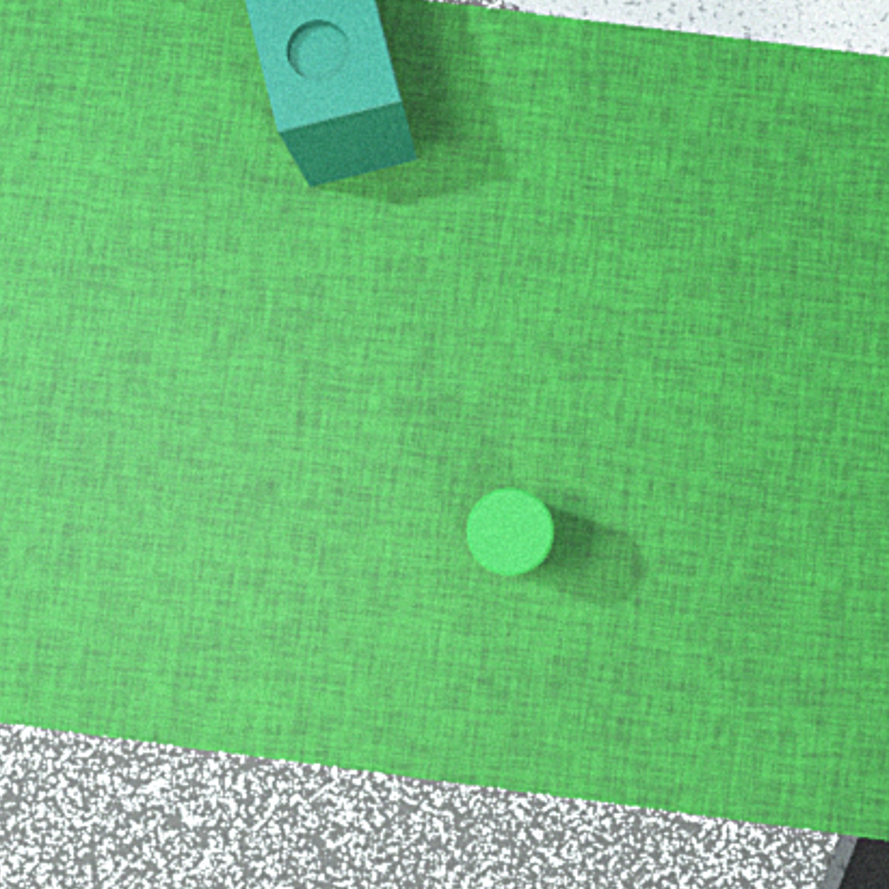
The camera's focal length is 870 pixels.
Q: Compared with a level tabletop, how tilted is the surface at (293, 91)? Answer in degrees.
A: 0°
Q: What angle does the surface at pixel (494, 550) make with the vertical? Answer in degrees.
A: 89°
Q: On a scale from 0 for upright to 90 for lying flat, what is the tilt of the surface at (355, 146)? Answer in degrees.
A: 0°
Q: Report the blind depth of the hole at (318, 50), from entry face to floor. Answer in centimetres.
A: 0.4 cm
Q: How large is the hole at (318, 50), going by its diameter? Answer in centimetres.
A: 2.2 cm
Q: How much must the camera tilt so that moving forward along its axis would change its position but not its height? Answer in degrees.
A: 81°
